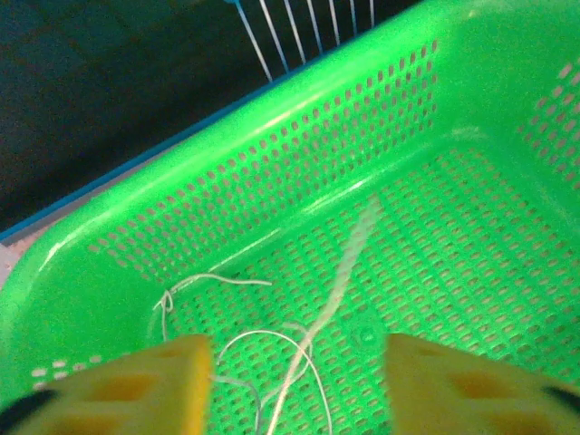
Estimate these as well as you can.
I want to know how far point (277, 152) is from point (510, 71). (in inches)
5.9 inches

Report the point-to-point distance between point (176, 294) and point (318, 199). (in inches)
5.2 inches

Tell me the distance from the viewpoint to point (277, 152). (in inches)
8.7 inches

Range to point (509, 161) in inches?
9.6 inches

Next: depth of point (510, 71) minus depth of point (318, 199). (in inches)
-2.1 inches

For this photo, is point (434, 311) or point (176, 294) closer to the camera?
point (434, 311)

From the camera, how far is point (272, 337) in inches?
9.7 inches

